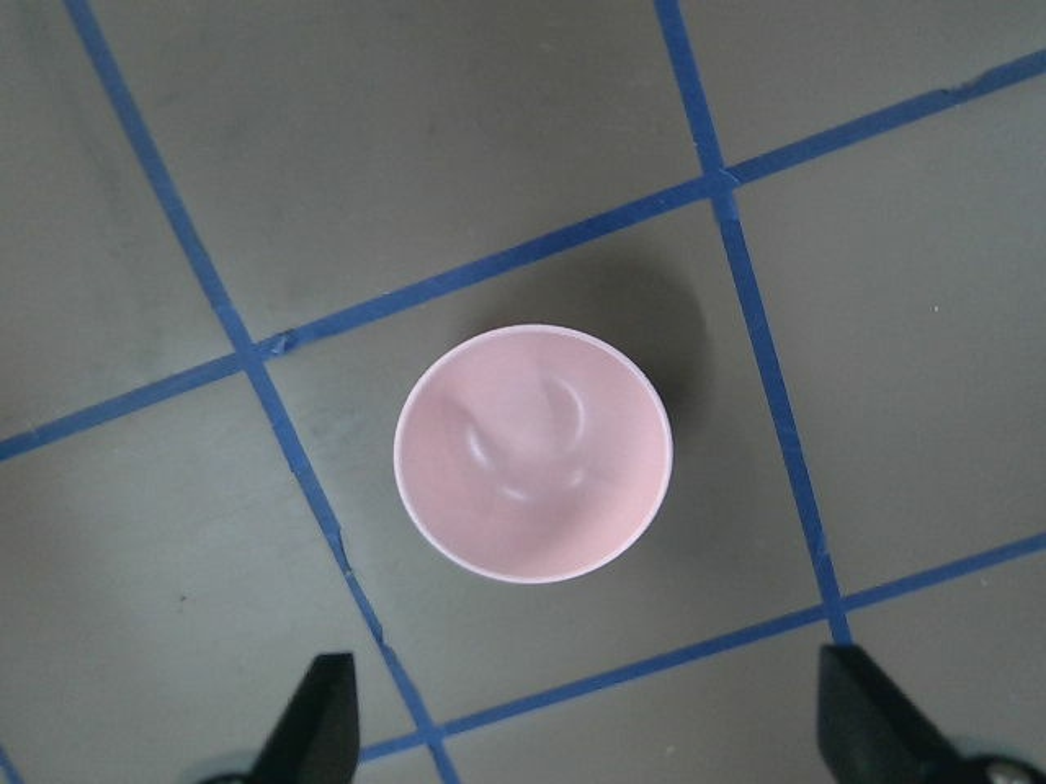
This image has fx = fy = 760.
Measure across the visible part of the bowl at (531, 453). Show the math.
Actual size ≈ 11.9 cm
Opposite edges: (394, 454), (670, 454)
Size in pixels = 670 - 394 = 276 px
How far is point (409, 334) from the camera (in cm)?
36.6
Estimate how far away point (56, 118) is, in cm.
33.5
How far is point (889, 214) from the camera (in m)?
0.35
